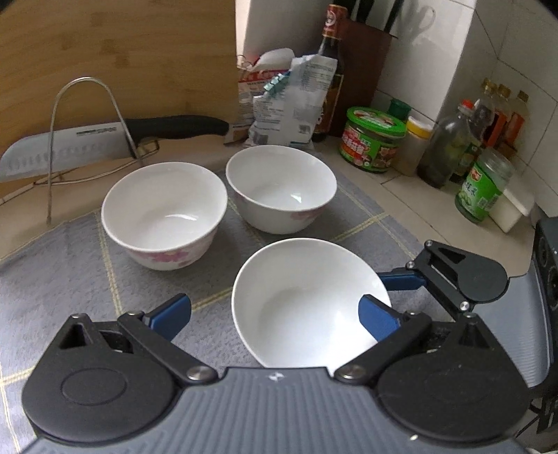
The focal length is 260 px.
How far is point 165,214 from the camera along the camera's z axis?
0.796 feet

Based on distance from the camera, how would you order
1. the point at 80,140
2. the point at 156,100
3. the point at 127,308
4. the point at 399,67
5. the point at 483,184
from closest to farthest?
the point at 127,308
the point at 80,140
the point at 156,100
the point at 483,184
the point at 399,67

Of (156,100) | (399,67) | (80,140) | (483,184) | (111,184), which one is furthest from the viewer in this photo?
(399,67)

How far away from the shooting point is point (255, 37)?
33.2cm

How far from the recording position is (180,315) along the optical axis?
116 millimetres

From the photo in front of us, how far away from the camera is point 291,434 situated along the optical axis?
4.0 cm

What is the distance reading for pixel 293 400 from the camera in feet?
0.17

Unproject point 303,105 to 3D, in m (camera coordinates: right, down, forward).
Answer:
(0.039, -0.188, 0.345)

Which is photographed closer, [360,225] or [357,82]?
[360,225]

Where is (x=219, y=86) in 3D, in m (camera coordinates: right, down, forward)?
(-0.072, -0.187, 0.285)

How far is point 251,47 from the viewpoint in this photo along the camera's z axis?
0.34 metres

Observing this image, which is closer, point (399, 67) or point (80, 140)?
point (80, 140)

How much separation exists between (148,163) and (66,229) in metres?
0.14

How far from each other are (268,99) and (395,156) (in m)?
0.23

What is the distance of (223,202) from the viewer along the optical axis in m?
0.21

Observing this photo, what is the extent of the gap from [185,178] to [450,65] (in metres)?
0.45

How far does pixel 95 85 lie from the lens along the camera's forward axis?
0.19m

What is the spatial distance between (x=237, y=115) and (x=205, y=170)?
0.438ft

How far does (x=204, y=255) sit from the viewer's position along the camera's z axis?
0.23 metres

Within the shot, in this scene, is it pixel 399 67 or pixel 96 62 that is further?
pixel 399 67

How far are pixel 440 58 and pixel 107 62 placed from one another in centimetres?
49.2

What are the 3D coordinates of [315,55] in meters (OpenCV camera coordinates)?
(0.055, -0.254, 0.303)
